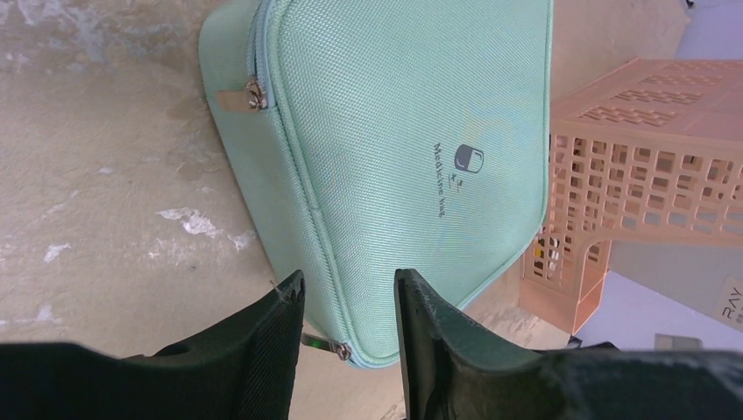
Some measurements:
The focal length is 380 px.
To be level with the mint-green woven-fabric medicine kit near column 378, row 96, the gripper must still advance 9.6 centimeters.
The off-center distance of the mint-green woven-fabric medicine kit near column 378, row 96 from the gripper centerline is 0.8 centimeters to the right.
